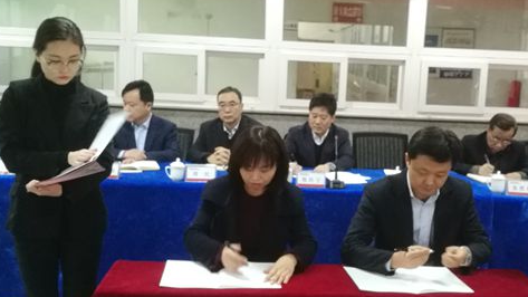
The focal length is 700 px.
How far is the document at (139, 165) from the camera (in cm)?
451.7
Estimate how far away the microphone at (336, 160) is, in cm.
416.7
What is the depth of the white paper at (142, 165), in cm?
451.7
